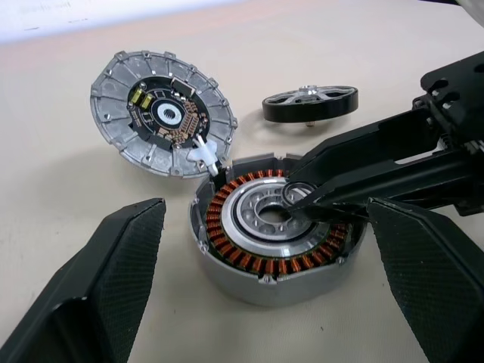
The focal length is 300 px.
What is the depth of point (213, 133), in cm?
18.9
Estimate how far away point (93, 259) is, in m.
0.06
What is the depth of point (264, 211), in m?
0.16
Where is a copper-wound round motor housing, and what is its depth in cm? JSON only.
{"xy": [281, 261], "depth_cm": 13.5}
